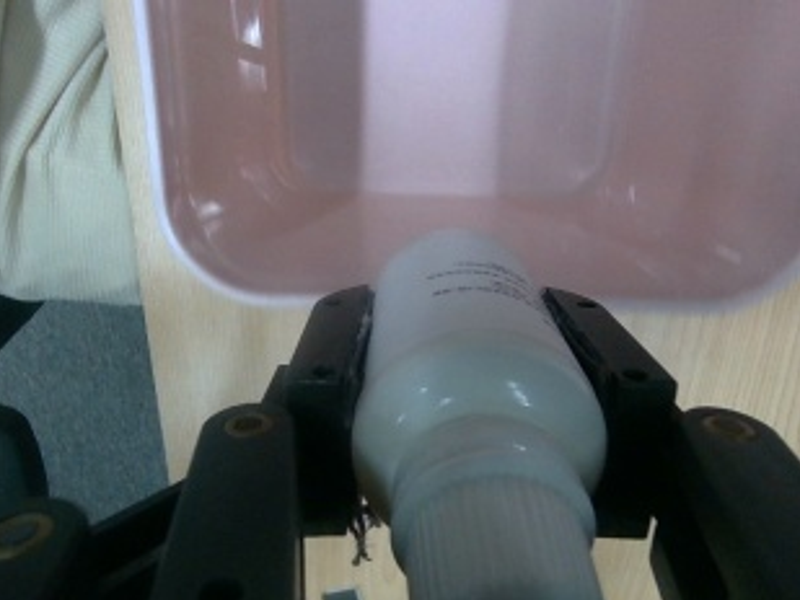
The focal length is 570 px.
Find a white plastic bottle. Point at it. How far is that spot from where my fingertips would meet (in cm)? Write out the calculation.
Where the fingertips would meet: at (442, 342), depth ≈ 11.2 cm
White plastic bottle: at (480, 422), depth ≈ 6.7 cm
Ahead = object depth - fingertip depth = 6.7 - 11.2 = -4.5 cm
Right of the fingertips ≈ 0.1 cm
Down from the fingertips ≈ 0.7 cm
Straight-line distance = sqrt(ahead^2 + right^2 + down^2) = sqrt((-4.5)^2 + 0.1^2 + 0.7^2) = 4.6 cm
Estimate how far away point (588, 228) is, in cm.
24.1
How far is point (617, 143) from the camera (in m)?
0.243
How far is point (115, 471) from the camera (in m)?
1.059
